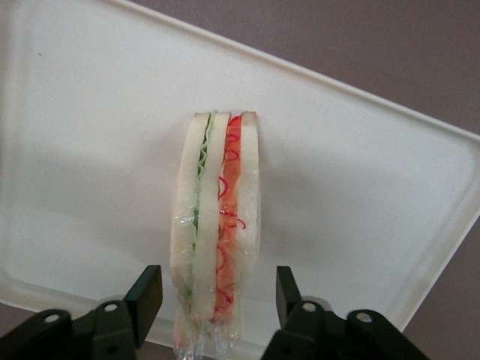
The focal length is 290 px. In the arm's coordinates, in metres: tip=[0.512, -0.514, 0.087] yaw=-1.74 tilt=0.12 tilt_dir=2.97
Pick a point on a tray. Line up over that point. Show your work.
Tray: pixel (370, 184)
Where the gripper would land: (220, 277)
Offset right in the picture ≈ 0.116 m
Offset up in the picture ≈ 0.028 m
Picture right, in the arm's axes = (cos(yaw), sin(yaw)) = (cos(-1.74), sin(-1.74)) = (-0.168, -0.986)
Picture up, in the arm's axes = (-sin(yaw), cos(yaw)) = (0.986, -0.168)
Move = offset right · picture right + offset up · picture up = 0.116 · (-0.168, -0.986) + 0.028 · (0.986, -0.168) = (0.008, -0.119) m
Goal = tip + move = (0.512, -0.514) + (0.008, -0.119) = (0.520, -0.633) m
Distance to move = √(0.008² + (-0.119)²) = 0.119 m
Lined up already (within 0.02 m)? 0.119 ≥ 0.02, so no
